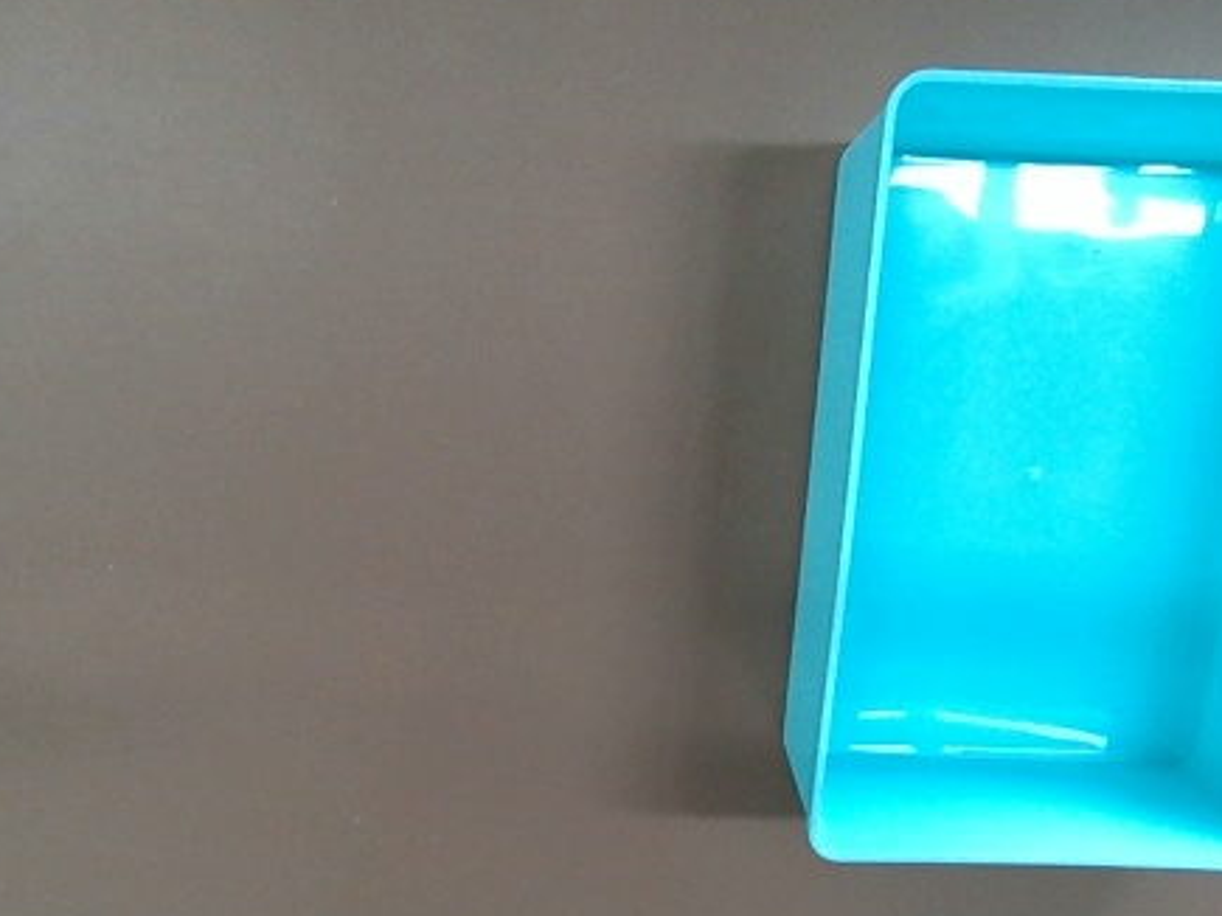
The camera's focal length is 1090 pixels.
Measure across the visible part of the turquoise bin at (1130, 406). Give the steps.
Real span ≈ 31.9 cm
Edge pixels: (1101, 864), (1131, 81)
Apparent span = √((1131 − 1101)² + (864 − 81)²) = 784 px
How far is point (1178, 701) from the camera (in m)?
0.557
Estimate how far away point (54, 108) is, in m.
0.489
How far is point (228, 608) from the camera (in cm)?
55.0
